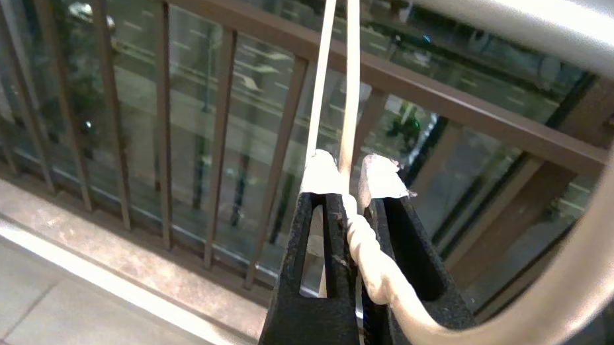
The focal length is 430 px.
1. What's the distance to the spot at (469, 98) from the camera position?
About 595 mm
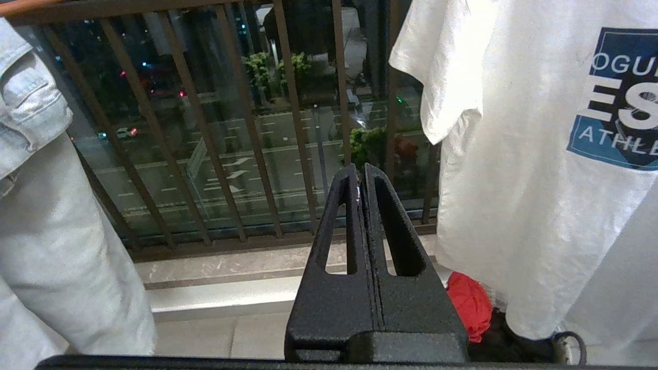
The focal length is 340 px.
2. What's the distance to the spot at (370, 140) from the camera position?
About 1008 mm
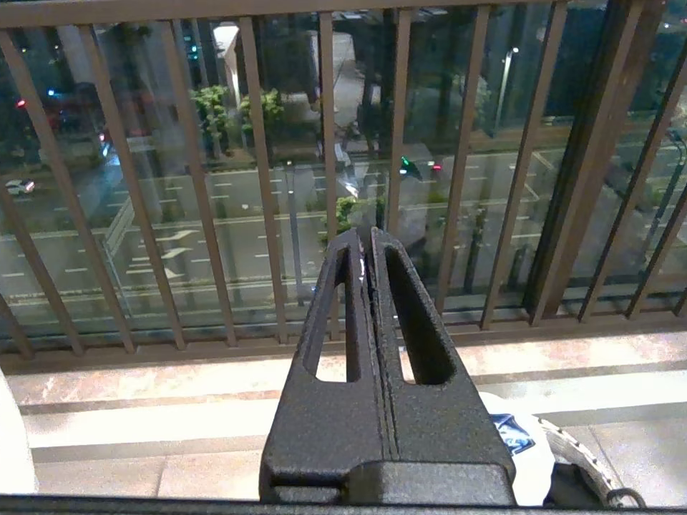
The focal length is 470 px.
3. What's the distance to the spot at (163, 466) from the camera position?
About 1239 mm
